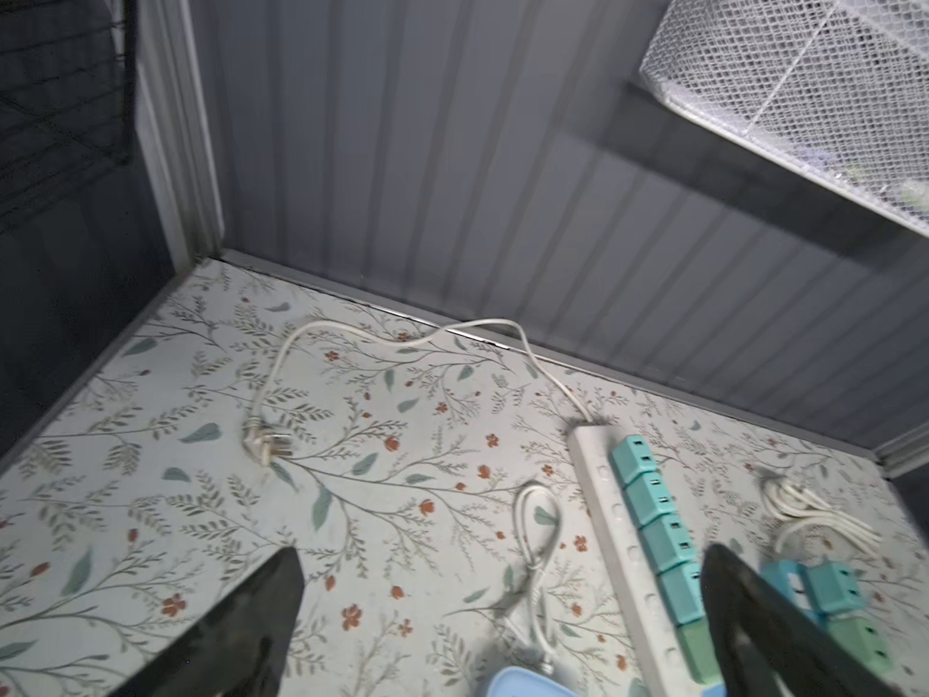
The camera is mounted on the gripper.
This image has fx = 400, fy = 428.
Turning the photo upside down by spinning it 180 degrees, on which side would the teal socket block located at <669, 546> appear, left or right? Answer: Left.
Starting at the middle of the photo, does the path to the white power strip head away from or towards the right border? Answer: Towards.
